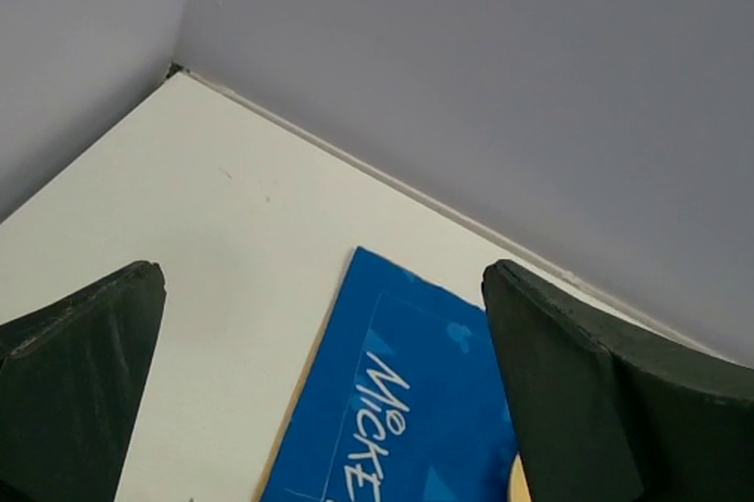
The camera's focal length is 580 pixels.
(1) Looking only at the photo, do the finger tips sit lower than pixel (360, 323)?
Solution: no
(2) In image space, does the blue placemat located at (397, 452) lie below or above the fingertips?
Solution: below
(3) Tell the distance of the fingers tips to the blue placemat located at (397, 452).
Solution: ~0.393 m
